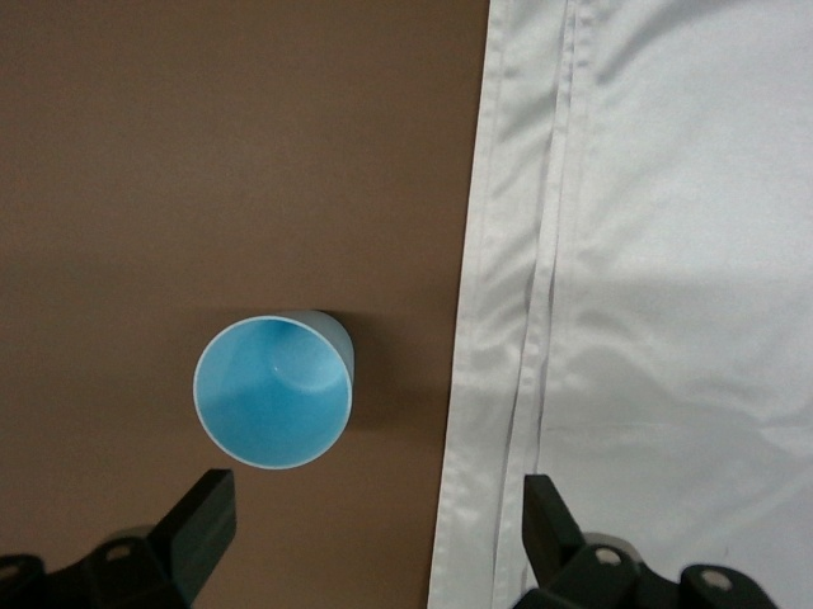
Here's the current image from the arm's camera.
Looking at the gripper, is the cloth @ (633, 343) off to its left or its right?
right
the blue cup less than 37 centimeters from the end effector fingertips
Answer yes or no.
yes
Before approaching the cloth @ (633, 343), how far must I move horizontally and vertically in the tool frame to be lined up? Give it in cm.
right: 15.0 centimeters, up: 2.9 centimeters
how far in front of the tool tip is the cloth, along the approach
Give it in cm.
14.7 centimeters
